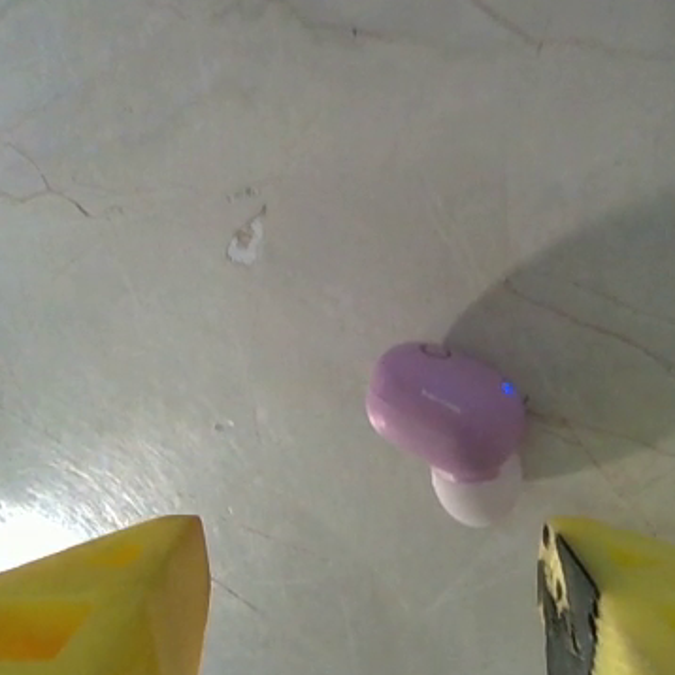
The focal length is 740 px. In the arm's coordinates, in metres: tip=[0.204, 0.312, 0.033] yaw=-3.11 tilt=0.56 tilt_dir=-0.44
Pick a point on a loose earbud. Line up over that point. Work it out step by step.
Loose earbud: at (447, 411)
Going straight down, the gripper lands at: (429, 496)
Offset right in the picture: about 0.004 m
Offset up in the picture: about 0.015 m
Picture right, in the arm's axes = (cos(yaw), sin(yaw)) = (cos(-3.11), sin(-3.11)) = (-1.000, -0.032)
Picture up, in the arm's axes = (-sin(yaw), cos(yaw)) = (0.032, -1.000)
Move = offset right * picture right + offset up * picture up = 0.004 * (-1.000, -0.032) + 0.015 * (0.032, -1.000) = (-0.004, -0.015) m
Goal = tip + move = (0.204, 0.312) + (-0.004, -0.015) = (0.200, 0.297) m
Distance to move = sqrt((-0.004)^2 + (-0.015)^2) = 0.016 m
Lined up to begin with (within 0.02 m)? 0.016 < 0.02, so yes
